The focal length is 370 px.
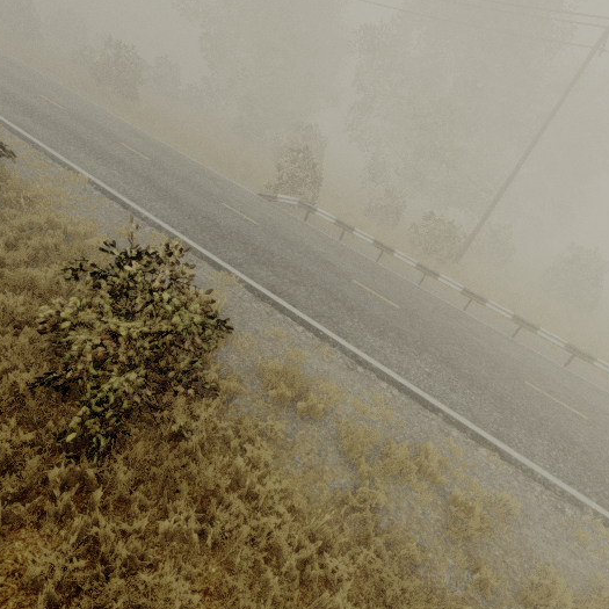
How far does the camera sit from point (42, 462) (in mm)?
4609

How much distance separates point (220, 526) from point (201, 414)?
1559mm

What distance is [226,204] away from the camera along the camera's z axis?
46.1 ft

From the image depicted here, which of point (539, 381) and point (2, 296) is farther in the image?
point (539, 381)

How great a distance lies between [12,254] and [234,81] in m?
27.9

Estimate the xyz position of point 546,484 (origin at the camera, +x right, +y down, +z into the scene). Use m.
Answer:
(4.87, 3.60, 7.67)

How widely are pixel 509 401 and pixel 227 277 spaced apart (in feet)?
26.0

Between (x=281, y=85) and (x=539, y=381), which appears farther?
(x=281, y=85)

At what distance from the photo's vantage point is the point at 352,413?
7286mm

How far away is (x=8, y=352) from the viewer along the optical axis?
5.04 meters

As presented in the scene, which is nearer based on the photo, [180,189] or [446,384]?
[446,384]

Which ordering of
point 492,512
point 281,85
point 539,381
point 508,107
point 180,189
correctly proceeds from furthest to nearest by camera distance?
1. point 281,85
2. point 508,107
3. point 180,189
4. point 539,381
5. point 492,512

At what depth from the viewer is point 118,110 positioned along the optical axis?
72.9 feet

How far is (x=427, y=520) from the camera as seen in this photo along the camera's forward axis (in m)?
5.91

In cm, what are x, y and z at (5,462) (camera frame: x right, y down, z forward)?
(-348, 182, 435)

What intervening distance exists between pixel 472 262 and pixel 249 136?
1980 centimetres

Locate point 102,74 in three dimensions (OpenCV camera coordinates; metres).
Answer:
(-14.46, -16.48, 25.76)

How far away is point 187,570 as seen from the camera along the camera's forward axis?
4126mm

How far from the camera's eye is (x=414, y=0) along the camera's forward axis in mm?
25783

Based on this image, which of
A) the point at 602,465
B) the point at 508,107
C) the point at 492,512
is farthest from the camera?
the point at 508,107

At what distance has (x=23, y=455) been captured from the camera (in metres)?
4.59
